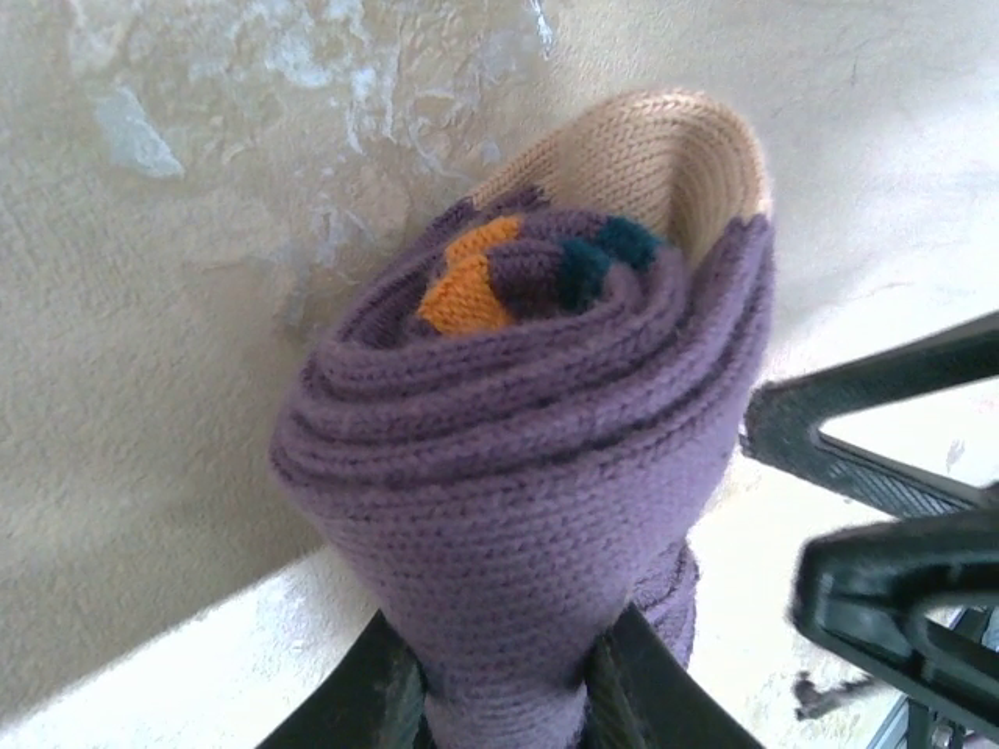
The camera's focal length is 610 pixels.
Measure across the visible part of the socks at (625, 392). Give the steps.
Real span ≈ 5.6 cm
Endpoints: (364, 584), (773, 285)
Span in pixels = √((773 - 364)² + (584 - 285)²) = 507 px
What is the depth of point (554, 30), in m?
0.111
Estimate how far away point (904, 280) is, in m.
0.223
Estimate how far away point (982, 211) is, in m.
0.257
